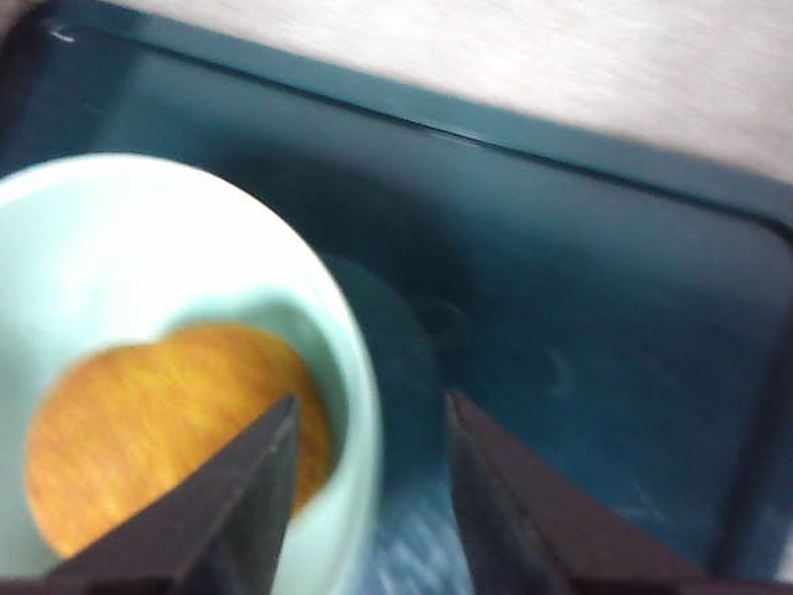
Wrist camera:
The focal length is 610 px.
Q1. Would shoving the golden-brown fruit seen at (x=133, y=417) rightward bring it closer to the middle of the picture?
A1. Yes

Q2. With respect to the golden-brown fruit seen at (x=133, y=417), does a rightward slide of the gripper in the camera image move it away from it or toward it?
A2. Away from it

